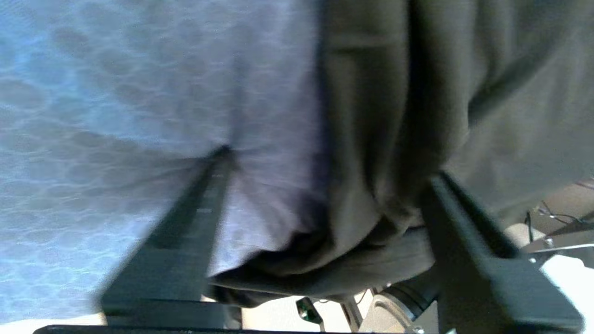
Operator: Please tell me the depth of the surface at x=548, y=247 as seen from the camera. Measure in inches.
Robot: about 12.3 in
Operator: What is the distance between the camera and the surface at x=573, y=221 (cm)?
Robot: about 33.5 cm
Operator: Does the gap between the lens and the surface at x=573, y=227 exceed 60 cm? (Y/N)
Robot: N
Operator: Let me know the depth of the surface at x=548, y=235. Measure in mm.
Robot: about 328 mm
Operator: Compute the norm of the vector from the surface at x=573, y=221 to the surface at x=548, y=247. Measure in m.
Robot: about 0.058 m
